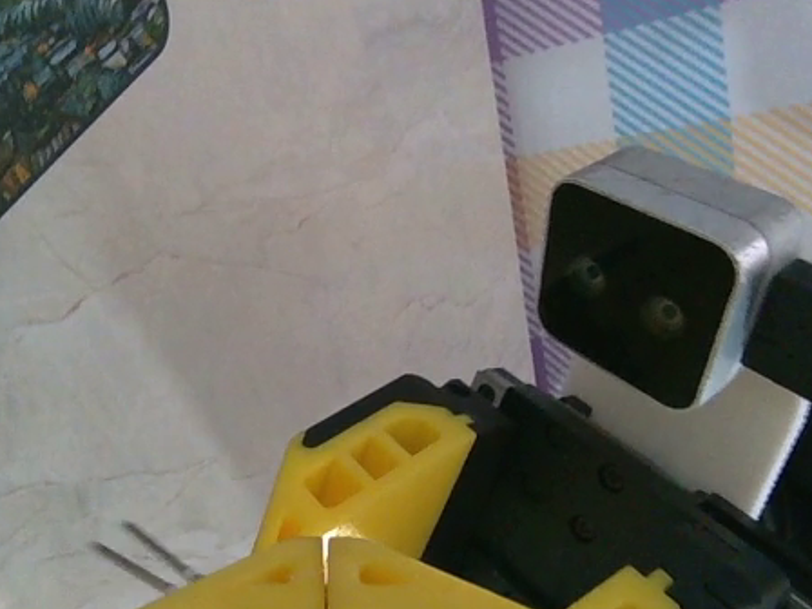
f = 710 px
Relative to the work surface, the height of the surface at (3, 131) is 3 inches.
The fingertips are 6 inches off the work surface.
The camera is 8 inches above the work surface.
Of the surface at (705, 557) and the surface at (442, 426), the surface at (705, 557) is higher.
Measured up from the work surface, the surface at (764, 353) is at 8 inches.
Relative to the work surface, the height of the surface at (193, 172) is 0 inches.
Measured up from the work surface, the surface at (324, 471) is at 4 inches.
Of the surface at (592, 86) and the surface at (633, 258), the surface at (633, 258) is higher.
